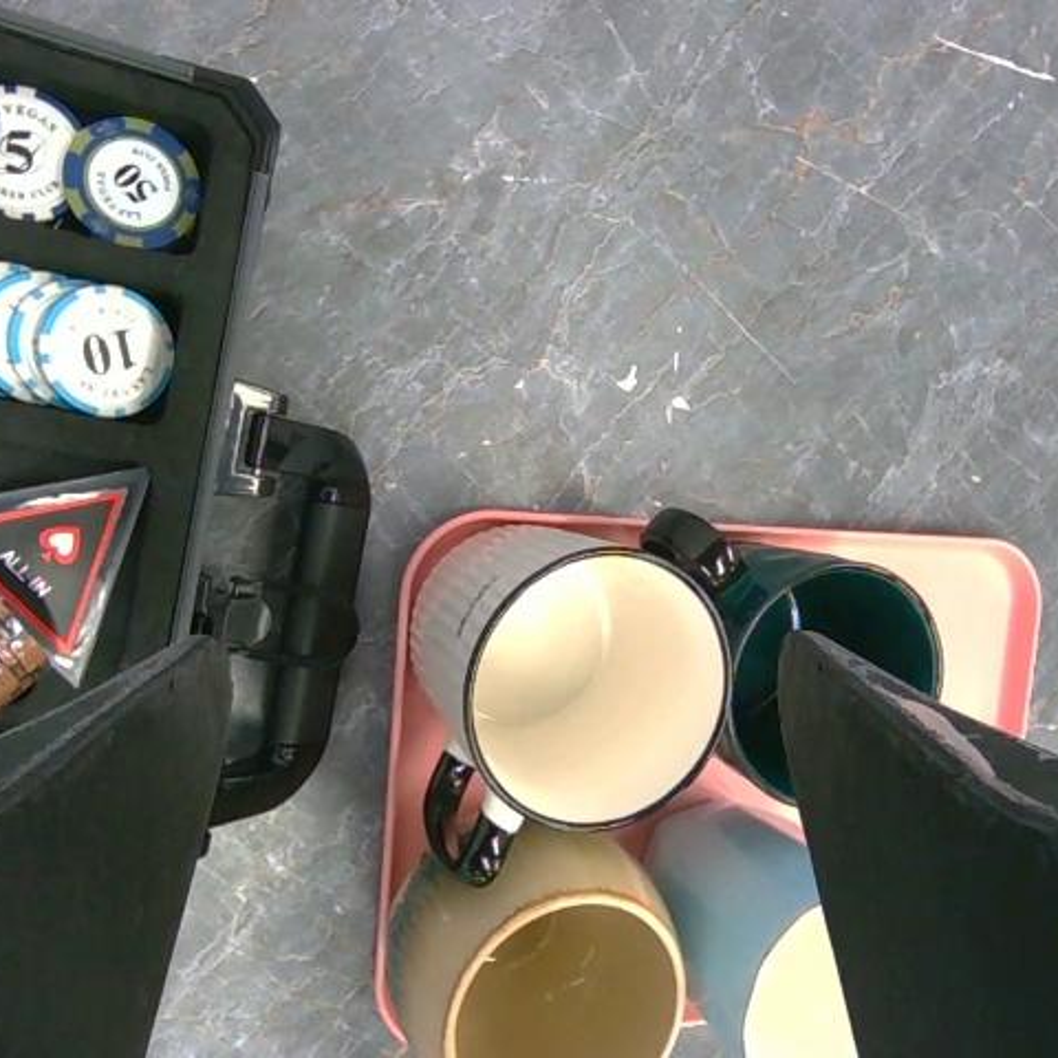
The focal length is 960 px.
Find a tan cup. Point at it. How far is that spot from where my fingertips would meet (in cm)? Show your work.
Where the fingertips would meet: at (498, 651), depth ≈ 14.9 cm
Tan cup: at (532, 959), depth ≈ 37.6 cm
Ahead = object depth - fingertip depth = 37.6 - 14.9 = 22.7 cm
Right of the fingertips ≈ 1.0 cm
Down from the fingertips ≈ 15.1 cm
Straight-line distance = sqrt(ahead^2 + right^2 + down^2) = sqrt(22.7^2 + 1.0^2 + 15.1^2) = 27.3 cm
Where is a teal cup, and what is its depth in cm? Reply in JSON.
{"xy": [829, 600], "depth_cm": 36.2}
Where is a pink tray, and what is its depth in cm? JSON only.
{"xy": [973, 578], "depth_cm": 44.7}
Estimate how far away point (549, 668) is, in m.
0.308
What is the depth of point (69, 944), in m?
0.093
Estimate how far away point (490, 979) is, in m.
0.371
